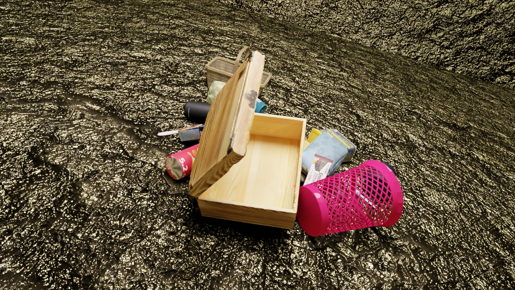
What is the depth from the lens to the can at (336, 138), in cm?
128.0
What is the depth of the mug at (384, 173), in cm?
115.9
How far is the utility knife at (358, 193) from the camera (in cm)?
114.0
